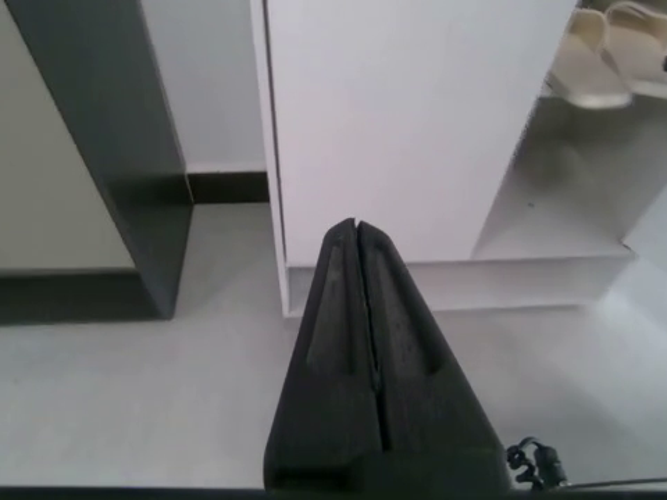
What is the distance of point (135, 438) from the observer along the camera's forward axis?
0.56m

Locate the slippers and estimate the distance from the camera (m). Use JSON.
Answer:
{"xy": [613, 56], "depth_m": 0.485}

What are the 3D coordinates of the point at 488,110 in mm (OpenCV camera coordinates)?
(143, -129, 424)

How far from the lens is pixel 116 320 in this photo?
65.8 cm

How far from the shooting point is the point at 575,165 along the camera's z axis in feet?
2.25

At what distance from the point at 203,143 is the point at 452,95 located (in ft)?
1.51

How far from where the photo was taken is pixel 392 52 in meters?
0.38

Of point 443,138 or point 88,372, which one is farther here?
point 88,372

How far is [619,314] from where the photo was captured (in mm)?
700

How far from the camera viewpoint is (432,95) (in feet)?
1.34

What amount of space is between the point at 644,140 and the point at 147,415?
719mm

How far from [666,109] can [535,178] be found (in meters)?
0.18

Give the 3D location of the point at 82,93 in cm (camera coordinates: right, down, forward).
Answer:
(-24.1, -15.0, 42.8)

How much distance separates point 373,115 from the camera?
42.3 centimetres

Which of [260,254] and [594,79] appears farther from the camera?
[260,254]

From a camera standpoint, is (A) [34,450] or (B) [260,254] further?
(B) [260,254]

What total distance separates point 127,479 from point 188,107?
1.699 feet

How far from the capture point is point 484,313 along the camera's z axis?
27.54 inches
